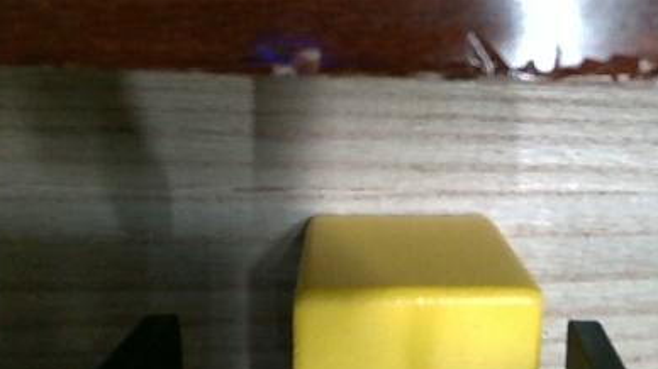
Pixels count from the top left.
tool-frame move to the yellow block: Right by 0.4 in, up by 0.9 in and back by 1.4 in.
